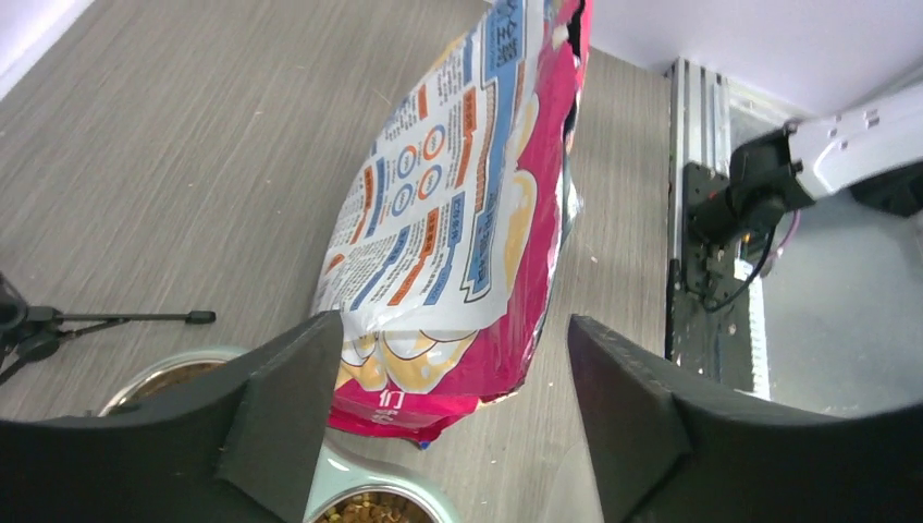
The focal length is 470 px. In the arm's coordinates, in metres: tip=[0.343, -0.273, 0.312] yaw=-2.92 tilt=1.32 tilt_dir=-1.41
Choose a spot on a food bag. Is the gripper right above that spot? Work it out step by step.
Food bag: at (437, 351)
Spot straight below the gripper: (414, 373)
Error right in the picture ≈ 0.008 m
Error up in the picture ≈ 0.008 m
Picture right, in the arm's axes = (cos(yaw), sin(yaw)) = (cos(-2.92), sin(-2.92)) = (-0.976, -0.220)
Picture up, in the arm's axes = (-sin(yaw), cos(yaw)) = (0.220, -0.976)
Move = error right × picture right + error up × picture up = 0.008 × (-0.976, -0.220) + 0.008 × (0.220, -0.976) = (-0.006, -0.010) m
Target = tip + move = (0.343, -0.273) + (-0.006, -0.010) = (0.337, -0.283) m
Length of the move = √((-0.006)² + (-0.010)²) = 0.012 m
Lined up (within 0.02 m)? 0.012 < 0.02, so yes
